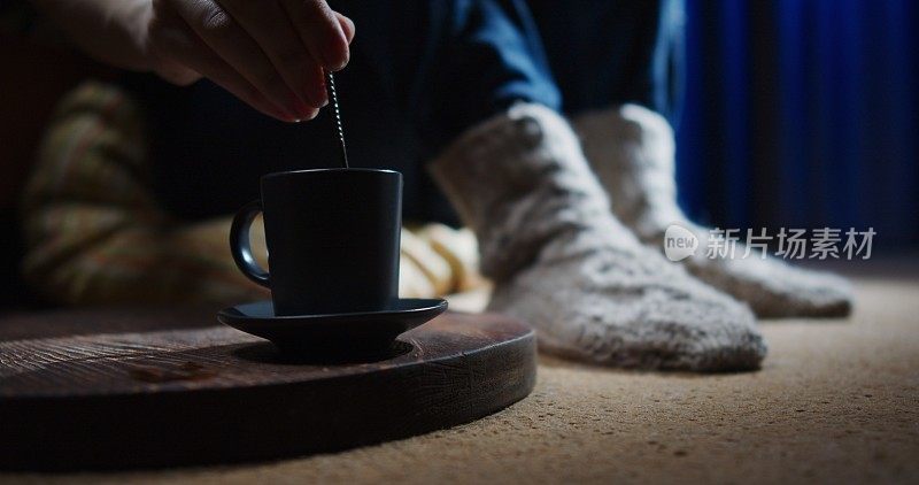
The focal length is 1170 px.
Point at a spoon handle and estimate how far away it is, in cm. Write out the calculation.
Location: (338, 116)
Edges: (329, 71), (346, 167)
Span in pixels = √((346 - 329)² + (167 - 71)²) = 97 px
True span ≈ 5.4 cm
Distance from the camera = focal length × true span / span in pixels = 1170 × 5.4 / 97 = 65.1 cm
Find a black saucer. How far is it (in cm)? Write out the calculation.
Location: (332, 328)
Edges: (219, 321), (445, 309)
Span in pixels = √((445 - 219)² + (321 - 309)²) = 226 px
True span ≈ 12.1 cm
Distance from the camera = focal length × true span / span in pixels = 1170 × 12.1 / 226 = 62.6 cm
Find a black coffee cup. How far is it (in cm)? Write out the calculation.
Location: (326, 240)
Edges: (232, 249), (400, 229)
Span in pixels = √((400 - 232)² + (249 - 229)²) = 169 px
True span ≈ 9.3 cm
Distance from the camera = focal length × true span / span in pixels = 1170 × 9.3 / 169 = 64.4 cm
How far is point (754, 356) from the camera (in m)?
0.782
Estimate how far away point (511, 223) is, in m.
0.936
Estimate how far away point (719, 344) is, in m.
0.776
